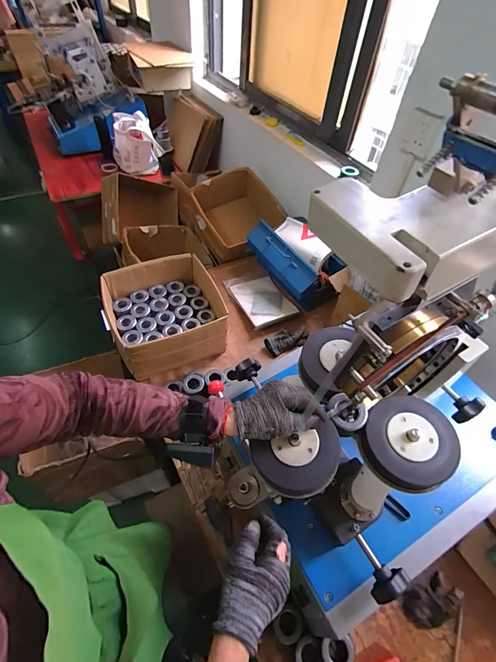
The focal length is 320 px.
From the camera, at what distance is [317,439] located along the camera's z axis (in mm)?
475

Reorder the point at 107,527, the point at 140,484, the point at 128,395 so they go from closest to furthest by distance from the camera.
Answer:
the point at 128,395
the point at 107,527
the point at 140,484

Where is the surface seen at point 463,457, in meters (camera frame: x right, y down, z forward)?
(0.451, 0.263, 0.670)

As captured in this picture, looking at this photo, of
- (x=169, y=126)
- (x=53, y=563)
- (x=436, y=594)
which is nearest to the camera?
(x=53, y=563)

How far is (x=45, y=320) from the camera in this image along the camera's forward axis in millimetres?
2014

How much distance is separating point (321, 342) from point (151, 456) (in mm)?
671

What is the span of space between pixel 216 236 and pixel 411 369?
0.93 meters

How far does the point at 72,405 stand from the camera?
0.38m

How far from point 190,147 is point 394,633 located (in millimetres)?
2004

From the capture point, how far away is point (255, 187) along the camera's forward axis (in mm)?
1353

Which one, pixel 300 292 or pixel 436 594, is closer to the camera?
pixel 436 594

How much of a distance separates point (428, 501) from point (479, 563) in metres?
0.30

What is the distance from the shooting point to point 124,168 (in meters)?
1.67

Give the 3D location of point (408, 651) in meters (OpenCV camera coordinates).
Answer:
(0.320, 0.640, 0.640)

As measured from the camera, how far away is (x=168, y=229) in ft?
4.81

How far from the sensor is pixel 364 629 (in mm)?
670

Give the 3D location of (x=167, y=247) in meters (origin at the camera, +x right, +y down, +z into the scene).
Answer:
(-0.371, -0.386, 1.478)

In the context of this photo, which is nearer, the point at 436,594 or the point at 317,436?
the point at 317,436

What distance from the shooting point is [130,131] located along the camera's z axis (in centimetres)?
153.3

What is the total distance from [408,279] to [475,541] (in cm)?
88.0

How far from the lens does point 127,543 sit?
59.0cm

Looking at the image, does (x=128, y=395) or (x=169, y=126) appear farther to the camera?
(x=169, y=126)

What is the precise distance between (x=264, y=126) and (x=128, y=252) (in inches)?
32.01
